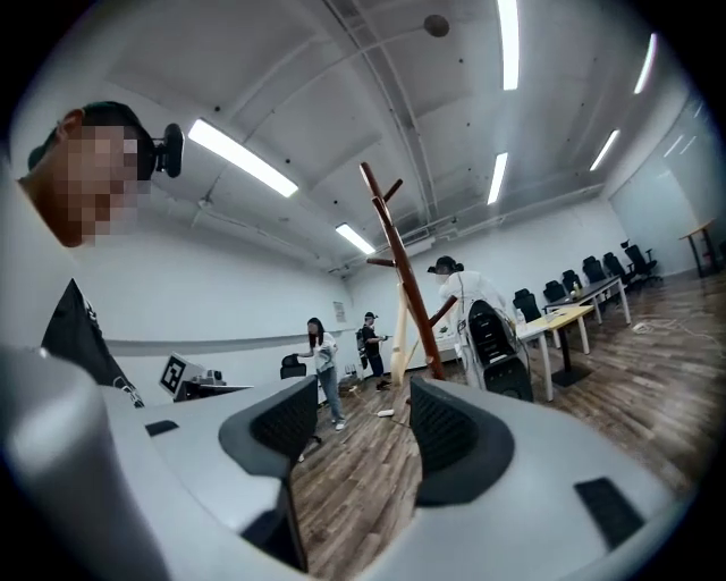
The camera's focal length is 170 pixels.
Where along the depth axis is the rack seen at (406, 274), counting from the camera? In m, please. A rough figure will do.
0.4 metres
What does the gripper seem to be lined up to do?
Grasp the branched wooden stand
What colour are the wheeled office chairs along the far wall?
Black
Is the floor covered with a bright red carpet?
No, the floor has a wood-plank look.
